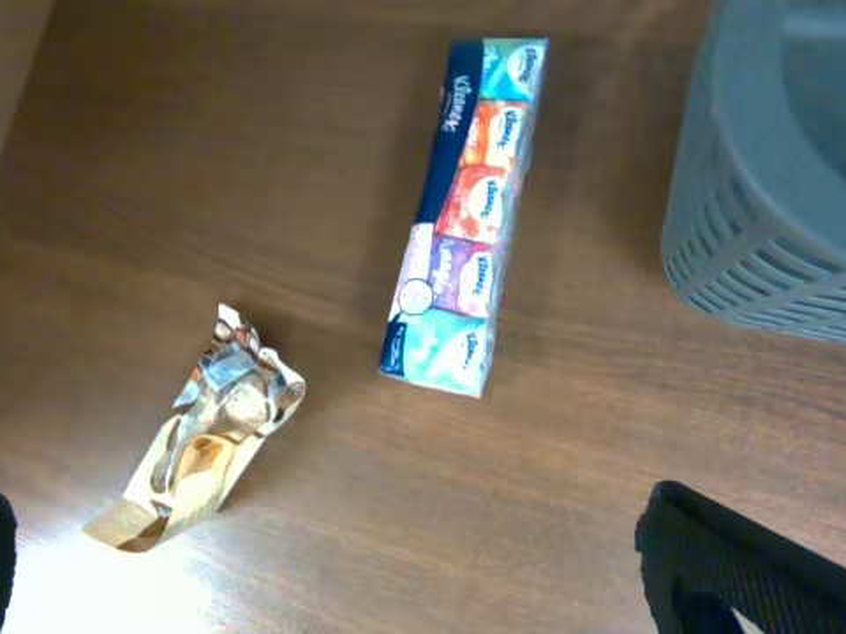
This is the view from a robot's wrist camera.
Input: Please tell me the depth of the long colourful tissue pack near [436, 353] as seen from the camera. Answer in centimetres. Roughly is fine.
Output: Depth: 40 centimetres.
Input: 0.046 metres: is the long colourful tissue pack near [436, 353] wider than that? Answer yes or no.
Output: Yes.
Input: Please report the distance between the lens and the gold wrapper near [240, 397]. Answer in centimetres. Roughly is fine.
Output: Approximately 44 centimetres.
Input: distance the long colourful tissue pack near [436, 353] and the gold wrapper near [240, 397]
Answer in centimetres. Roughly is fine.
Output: approx 15 centimetres
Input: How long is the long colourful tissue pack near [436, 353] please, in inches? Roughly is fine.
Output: 10 inches or so.
